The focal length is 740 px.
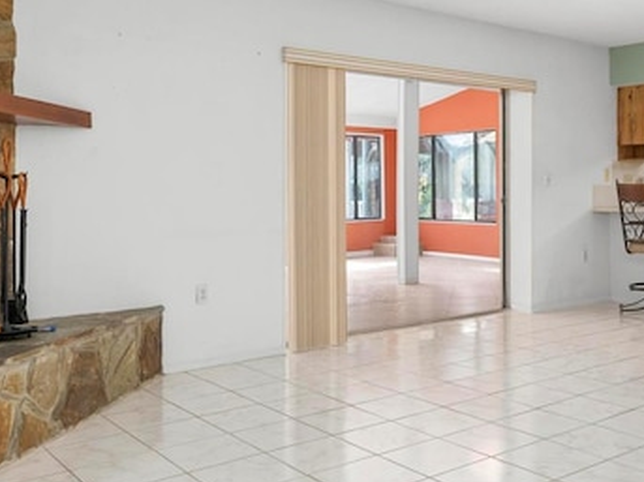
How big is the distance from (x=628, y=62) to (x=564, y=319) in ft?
8.57

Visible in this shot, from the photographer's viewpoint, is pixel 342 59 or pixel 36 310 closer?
pixel 36 310

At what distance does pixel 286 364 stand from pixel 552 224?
3001mm

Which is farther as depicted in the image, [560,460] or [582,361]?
[582,361]

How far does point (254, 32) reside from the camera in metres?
4.72

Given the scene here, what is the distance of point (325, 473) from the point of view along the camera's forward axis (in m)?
2.90

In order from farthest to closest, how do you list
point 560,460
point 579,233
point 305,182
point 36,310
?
point 579,233 > point 305,182 > point 36,310 > point 560,460

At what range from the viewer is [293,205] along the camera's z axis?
16.3 feet

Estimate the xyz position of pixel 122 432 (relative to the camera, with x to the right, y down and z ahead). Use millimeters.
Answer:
(-855, 832, 3481)

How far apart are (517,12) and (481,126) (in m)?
5.62

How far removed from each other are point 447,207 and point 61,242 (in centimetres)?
831

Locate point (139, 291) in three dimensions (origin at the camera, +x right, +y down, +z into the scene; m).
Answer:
(-1.02, 0.28, 4.44)

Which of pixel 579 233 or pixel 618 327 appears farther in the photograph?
pixel 579 233

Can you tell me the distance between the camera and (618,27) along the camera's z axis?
584 centimetres

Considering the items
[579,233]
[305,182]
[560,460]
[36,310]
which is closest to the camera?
[560,460]

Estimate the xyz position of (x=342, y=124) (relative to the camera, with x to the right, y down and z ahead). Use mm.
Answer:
(147, -810, 5122)

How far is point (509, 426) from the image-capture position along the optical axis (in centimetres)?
334

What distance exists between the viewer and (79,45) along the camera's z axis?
416cm

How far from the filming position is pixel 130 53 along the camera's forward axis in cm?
432

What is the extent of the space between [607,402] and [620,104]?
4158mm

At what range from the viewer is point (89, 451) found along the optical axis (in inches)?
128

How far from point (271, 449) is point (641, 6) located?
4.13 metres

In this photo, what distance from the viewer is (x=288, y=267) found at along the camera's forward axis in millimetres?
4959
